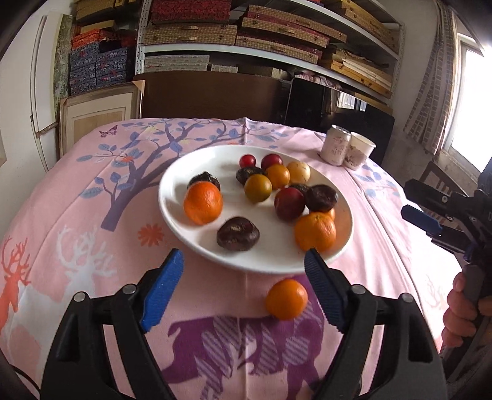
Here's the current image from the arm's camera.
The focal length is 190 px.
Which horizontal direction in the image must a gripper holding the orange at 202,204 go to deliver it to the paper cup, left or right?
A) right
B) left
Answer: A) right
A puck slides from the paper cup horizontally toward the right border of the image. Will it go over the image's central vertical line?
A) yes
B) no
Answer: B) no
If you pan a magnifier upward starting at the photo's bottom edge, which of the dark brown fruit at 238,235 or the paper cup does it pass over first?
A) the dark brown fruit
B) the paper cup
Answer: A) the dark brown fruit
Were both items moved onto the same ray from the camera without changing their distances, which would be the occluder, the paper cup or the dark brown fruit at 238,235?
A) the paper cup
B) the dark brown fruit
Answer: B) the dark brown fruit
